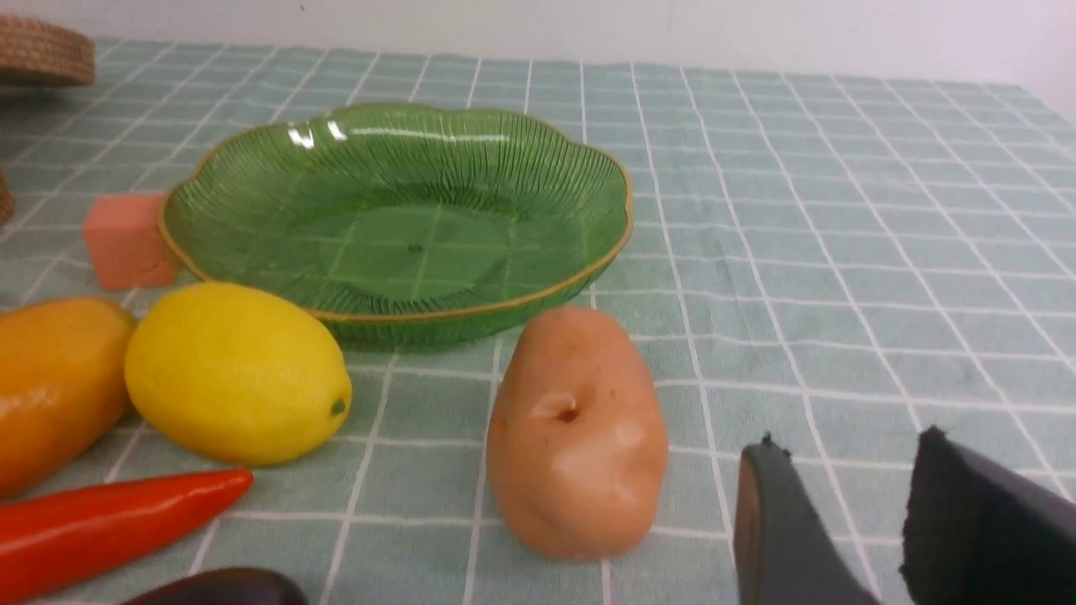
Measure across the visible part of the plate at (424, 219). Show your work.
True size ≈ 23.9 cm
Opposite edges: (160, 225), (631, 225)
Size in pixels = 631 - 160 = 471 px
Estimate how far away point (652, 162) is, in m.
0.564
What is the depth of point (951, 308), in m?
0.421
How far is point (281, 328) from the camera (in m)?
0.289
